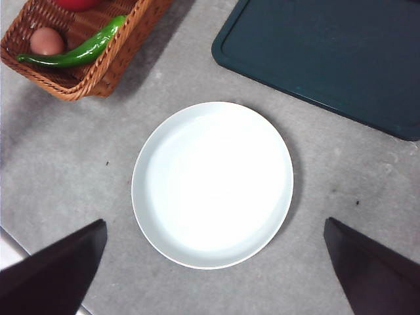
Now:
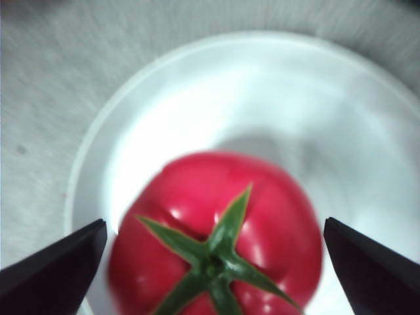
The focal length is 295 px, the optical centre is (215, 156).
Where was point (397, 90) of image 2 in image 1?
[263, 117]
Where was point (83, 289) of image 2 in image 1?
on the gripper
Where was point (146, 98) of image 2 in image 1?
[167, 131]
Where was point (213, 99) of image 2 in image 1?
[196, 130]
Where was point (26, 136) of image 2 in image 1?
[110, 156]
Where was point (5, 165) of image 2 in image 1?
[98, 171]
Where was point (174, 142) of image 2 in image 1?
[179, 149]
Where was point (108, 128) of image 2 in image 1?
[151, 145]
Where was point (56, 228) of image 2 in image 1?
[122, 198]
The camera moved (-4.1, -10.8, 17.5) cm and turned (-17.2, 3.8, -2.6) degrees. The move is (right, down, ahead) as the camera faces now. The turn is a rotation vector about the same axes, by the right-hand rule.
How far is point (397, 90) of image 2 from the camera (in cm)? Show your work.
Match in image 1: (263, 117)
Lens distortion: small
Without the rotation = (263, 117) rotated by (17.2, -3.8, 2.6) degrees = (250, 23)
Parallax in x = 250 - 397 = -147 px
Pixels from centre = 250 - 215 = 35 px
Depth = (focal length · move right - pixels from centre · move ahead) / parallax = (295 · (-4.1) - 35 · 17.5) / (-147) = (-1209.5 - 612.5) / (-147) = -1822 / (-147) = 12.4 cm
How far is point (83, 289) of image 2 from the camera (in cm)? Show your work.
Match in image 1: it moves with the camera, so can't triangulate
Estimated depth ≈ 10.6 cm
